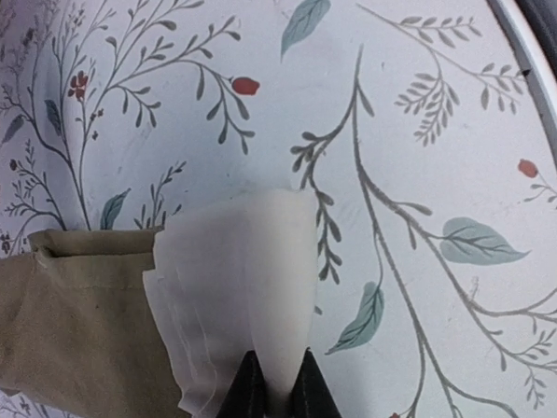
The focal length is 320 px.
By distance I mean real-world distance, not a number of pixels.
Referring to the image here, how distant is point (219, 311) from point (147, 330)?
3.7 cm

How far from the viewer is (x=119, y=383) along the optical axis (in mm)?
107

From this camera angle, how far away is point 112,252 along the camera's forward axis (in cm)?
11.0

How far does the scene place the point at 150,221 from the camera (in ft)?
0.376

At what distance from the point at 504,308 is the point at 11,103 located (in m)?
0.271

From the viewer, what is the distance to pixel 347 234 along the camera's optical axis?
99 mm

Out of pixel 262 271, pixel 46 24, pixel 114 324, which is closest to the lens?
pixel 262 271

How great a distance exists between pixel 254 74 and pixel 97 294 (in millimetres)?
104

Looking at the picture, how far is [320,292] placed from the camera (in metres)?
0.100

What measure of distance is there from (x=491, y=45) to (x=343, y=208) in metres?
0.083

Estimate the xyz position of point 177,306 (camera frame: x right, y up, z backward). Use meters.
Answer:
(-0.033, -0.032, -0.097)

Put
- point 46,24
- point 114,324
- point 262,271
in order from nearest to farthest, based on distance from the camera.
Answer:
1. point 262,271
2. point 114,324
3. point 46,24

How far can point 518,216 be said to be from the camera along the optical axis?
0.280ft

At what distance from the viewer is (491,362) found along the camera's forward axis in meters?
0.085

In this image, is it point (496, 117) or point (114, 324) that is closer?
point (496, 117)

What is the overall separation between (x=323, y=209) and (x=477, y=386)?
0.086 metres

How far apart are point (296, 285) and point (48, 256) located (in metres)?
0.112

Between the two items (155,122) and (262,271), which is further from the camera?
(155,122)

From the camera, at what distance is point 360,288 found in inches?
3.82

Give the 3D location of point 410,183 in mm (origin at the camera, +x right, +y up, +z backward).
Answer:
(42, 8, -94)

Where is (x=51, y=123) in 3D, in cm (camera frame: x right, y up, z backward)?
(-11.7, 4.4, -13.2)

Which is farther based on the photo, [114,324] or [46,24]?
[46,24]

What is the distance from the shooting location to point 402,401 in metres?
0.092
